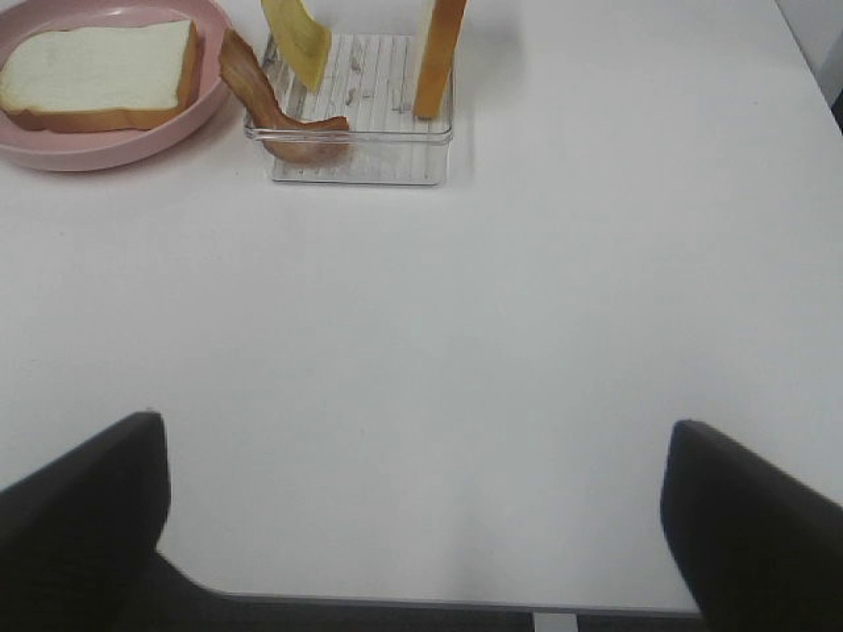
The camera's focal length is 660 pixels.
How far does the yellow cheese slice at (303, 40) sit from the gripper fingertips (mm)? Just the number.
447
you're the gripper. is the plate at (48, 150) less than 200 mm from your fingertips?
no
